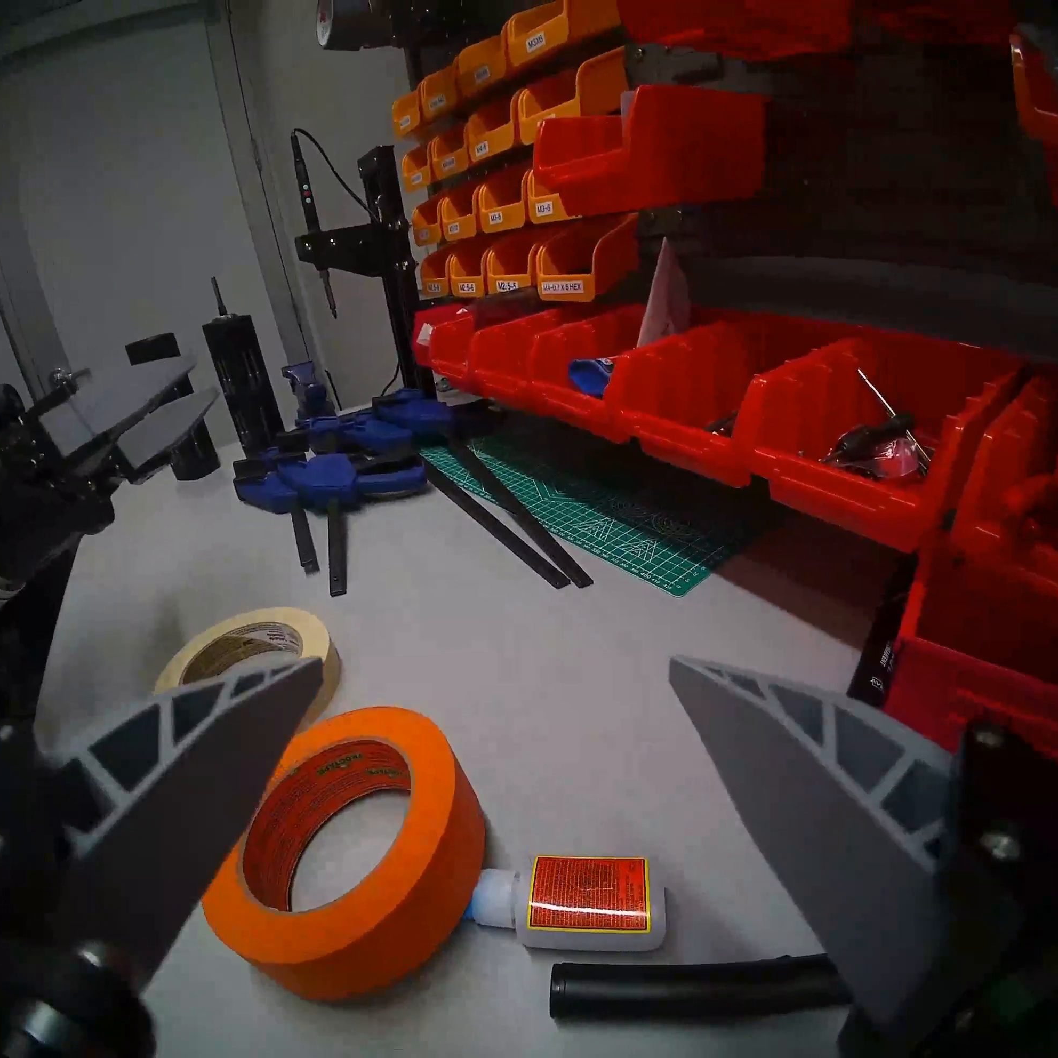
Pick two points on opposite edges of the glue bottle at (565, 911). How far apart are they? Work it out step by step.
Actual span ≈ 3.3 cm
Edge pixels: (564, 949), (567, 856)
Apparent span = sqrt((567 - 564)^2 + (949 - 856)^2) = 93 px
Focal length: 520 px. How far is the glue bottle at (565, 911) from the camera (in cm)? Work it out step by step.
Depth = focal length * actual span / apparent span = 520 * 3.3 / 93 = 18.5 cm
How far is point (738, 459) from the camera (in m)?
0.283
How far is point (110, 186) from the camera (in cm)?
161.6
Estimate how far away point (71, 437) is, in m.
0.235
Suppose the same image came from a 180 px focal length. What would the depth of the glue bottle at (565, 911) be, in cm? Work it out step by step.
Depth = focal length * actual span / apparent span = 180 * 3.3 / 93 = 6.4 cm
